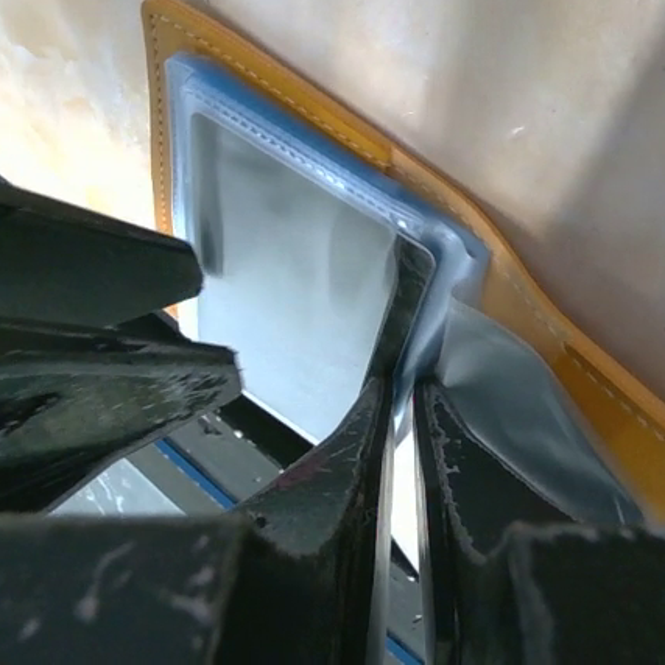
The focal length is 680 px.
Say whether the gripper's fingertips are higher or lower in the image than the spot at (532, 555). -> higher
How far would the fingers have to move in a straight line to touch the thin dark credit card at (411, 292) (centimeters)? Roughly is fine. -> 3 centimeters
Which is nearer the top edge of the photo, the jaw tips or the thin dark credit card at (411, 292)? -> the thin dark credit card at (411, 292)
